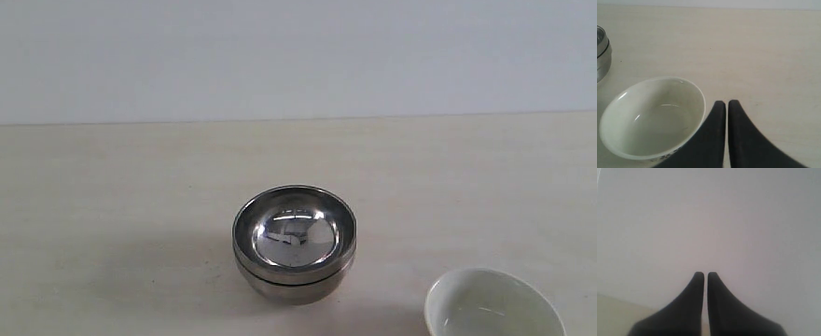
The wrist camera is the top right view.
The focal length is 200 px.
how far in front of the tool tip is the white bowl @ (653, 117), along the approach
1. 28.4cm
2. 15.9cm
2.
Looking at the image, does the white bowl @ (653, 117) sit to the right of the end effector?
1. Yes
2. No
2.
